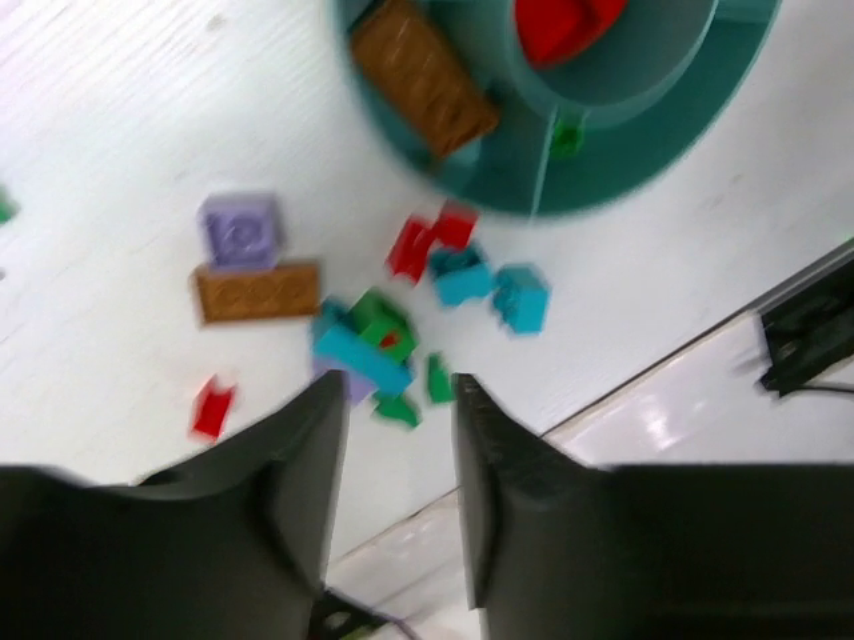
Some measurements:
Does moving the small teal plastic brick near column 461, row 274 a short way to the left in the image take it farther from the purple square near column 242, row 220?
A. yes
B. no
B
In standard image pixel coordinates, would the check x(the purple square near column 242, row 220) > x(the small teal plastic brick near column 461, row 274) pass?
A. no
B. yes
A
